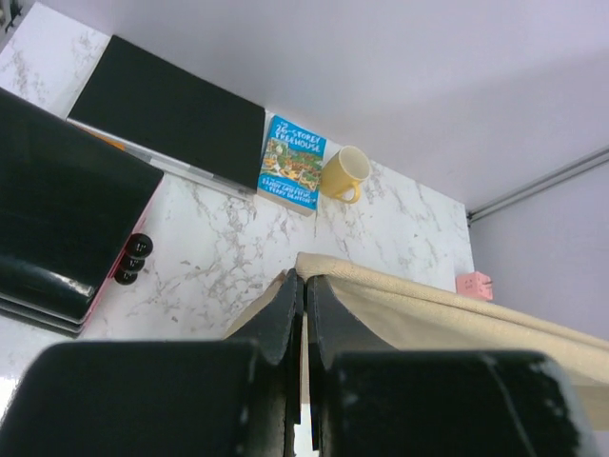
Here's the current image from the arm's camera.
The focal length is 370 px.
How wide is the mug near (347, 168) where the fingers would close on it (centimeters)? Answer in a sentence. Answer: Edge to edge, the mug near (347, 168) spans 8.6 cm.
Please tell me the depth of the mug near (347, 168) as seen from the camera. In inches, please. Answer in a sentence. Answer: Along the camera's viewing axis, the mug near (347, 168) is 30.7 in out.
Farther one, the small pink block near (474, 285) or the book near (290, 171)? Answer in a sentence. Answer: Ranking the small pink block near (474, 285) and the book near (290, 171) by depth, the farther comes out as the small pink block.
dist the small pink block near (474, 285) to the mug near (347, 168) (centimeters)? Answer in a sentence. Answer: In the real scene, the small pink block near (474, 285) and the mug near (347, 168) are separated by 43.5 cm, point to point.
